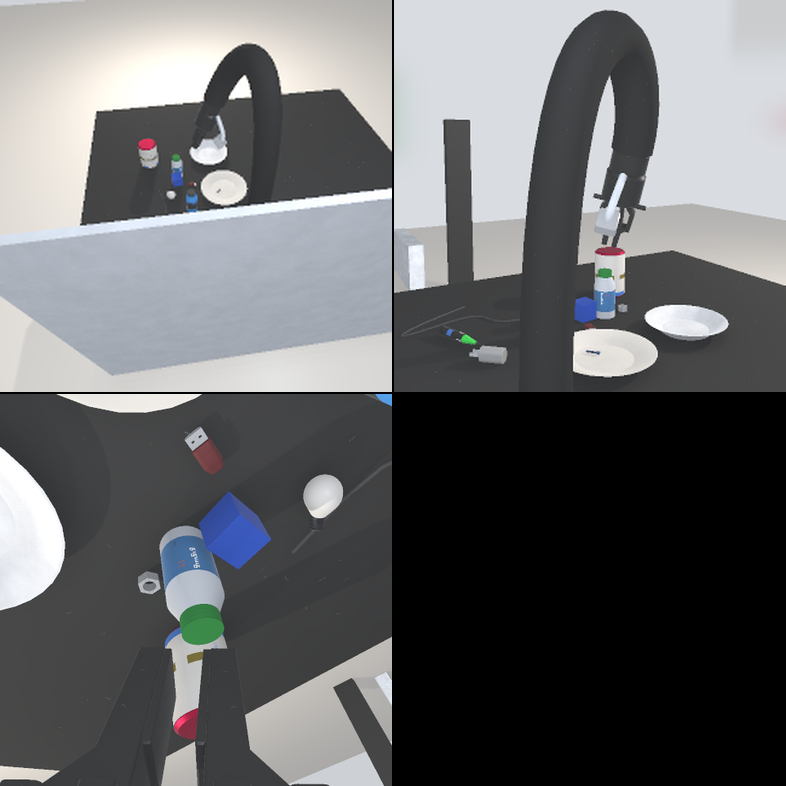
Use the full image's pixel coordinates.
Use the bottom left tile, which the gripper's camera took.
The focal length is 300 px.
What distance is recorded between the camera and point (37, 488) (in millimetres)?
205

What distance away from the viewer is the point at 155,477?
233mm

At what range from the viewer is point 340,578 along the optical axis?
34.8 cm

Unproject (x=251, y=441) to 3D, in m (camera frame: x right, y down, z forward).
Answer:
(0.042, -0.112, 0.224)

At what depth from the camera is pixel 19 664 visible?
36.3cm

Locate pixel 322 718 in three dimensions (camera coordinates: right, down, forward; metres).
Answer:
(1.088, 1.106, 2.514)

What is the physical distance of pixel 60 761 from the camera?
1.897 ft

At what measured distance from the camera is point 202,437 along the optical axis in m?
0.210

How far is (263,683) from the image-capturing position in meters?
0.504

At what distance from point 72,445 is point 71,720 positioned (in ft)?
1.345

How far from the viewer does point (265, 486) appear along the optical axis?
0.251m

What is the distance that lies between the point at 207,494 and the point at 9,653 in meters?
0.278

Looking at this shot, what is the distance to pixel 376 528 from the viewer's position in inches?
11.90

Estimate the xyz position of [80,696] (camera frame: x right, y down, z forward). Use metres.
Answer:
(-0.158, 0.146, 0.431)
